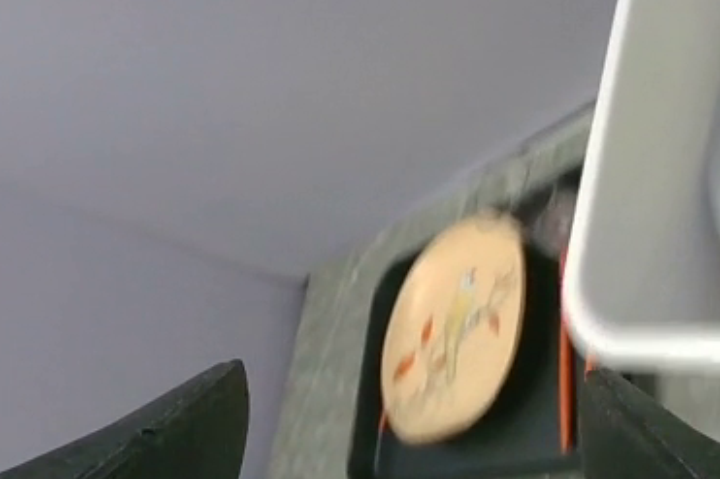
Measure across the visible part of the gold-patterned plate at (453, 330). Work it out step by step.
True span ≈ 20.1 cm
Edges: (431, 441), (476, 216)
Span in pixels = √((476 - 431)² + (441 - 216)²) = 229 px
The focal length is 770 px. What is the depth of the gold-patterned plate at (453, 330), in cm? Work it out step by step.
Distance = focal length · true span / span in pixels = 770 · 20.1 / 229 = 67.6 cm
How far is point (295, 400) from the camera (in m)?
0.936
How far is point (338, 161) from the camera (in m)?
0.775
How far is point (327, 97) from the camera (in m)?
0.677
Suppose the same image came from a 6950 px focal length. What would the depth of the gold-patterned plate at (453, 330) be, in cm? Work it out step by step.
Distance = focal length · true span / span in pixels = 6950 · 20.1 / 229 = 610.0 cm
